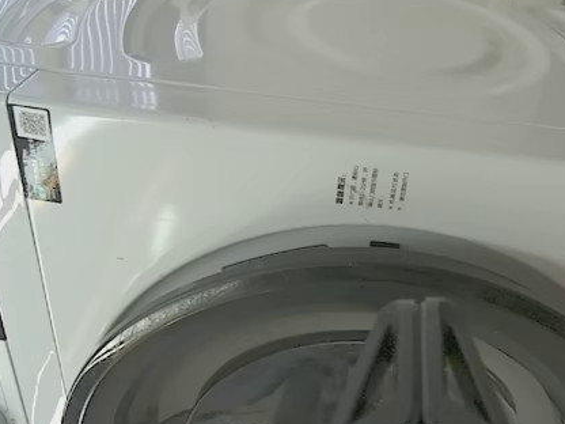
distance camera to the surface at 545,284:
43cm
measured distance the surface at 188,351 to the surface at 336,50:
26cm
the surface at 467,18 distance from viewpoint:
70cm
